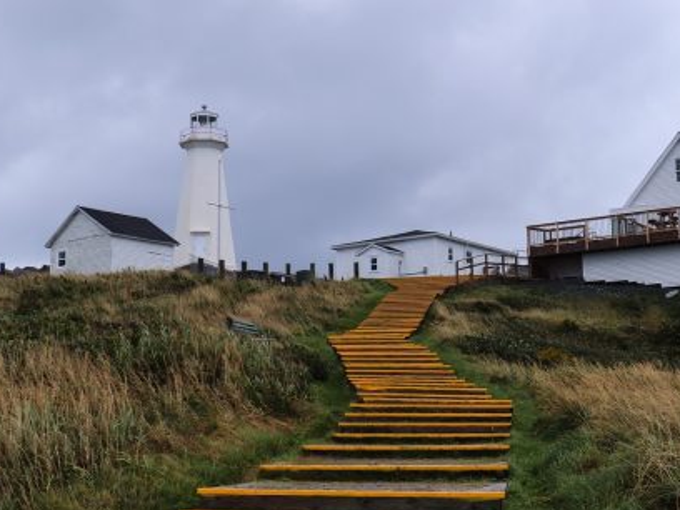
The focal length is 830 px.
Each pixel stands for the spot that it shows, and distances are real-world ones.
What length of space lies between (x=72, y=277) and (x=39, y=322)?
1417cm

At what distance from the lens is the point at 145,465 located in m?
7.52

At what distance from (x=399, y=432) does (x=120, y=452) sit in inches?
140

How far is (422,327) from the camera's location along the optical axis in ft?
69.2

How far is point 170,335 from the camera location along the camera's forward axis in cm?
1216

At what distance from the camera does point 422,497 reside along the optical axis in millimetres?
6690

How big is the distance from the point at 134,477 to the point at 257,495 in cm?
116

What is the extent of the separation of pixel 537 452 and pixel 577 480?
178 cm

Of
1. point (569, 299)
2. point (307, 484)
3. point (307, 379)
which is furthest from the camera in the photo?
point (569, 299)

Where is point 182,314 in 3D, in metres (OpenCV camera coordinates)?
(-3.31, 1.26, 17.93)

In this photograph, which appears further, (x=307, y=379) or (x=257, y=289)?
(x=257, y=289)

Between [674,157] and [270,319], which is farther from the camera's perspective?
[674,157]

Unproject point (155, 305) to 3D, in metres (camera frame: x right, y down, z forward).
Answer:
(-4.33, 1.21, 20.06)

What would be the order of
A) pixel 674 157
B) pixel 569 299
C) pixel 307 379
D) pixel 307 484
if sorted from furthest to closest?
pixel 674 157 > pixel 569 299 > pixel 307 379 > pixel 307 484

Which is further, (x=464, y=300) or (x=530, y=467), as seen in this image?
(x=464, y=300)

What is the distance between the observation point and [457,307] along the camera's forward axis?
997 inches

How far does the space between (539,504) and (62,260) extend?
42.9 metres

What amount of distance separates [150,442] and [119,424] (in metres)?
0.35

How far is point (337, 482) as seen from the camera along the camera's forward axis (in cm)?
777

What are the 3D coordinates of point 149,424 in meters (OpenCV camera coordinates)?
(-1.94, 1.73, 8.67)

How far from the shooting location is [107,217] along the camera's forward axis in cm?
4517

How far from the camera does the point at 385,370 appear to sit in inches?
552

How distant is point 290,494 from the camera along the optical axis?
6.83m
